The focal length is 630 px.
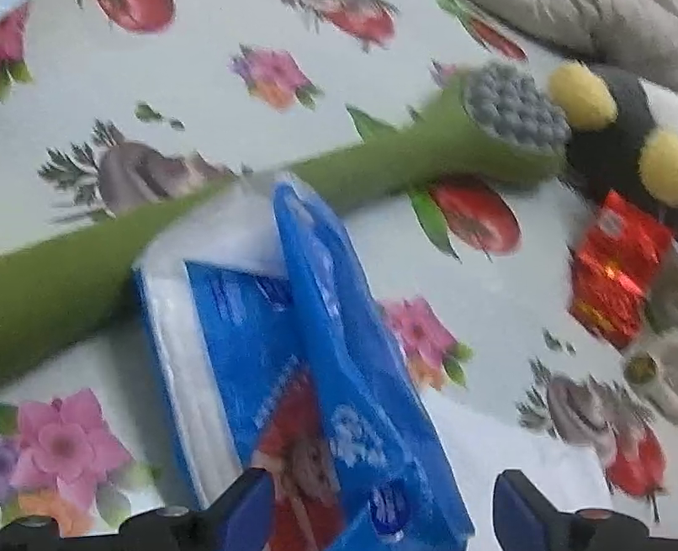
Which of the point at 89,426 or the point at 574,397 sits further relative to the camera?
the point at 574,397

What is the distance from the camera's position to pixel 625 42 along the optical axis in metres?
0.597

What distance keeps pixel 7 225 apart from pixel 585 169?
0.429 m

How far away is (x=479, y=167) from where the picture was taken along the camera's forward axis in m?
0.382

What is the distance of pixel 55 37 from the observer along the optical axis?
0.262m

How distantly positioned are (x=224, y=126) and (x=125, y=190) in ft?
0.245

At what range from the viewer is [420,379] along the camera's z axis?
28.2 cm

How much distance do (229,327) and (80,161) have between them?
11.9cm

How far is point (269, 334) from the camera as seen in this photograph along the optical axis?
0.653 feet

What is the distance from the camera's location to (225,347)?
194 mm

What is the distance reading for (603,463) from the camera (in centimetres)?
31.1

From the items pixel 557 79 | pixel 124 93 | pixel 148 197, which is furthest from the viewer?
pixel 557 79

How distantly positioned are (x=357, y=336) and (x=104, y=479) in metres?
0.097

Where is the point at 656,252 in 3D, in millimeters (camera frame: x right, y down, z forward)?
(218, -19, 395)

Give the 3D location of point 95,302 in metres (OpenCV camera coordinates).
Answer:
(-0.084, 0.008, 0.205)

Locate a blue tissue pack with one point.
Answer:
(320, 390)

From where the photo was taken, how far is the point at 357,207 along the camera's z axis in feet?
1.081

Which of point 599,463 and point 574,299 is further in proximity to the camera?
point 574,299
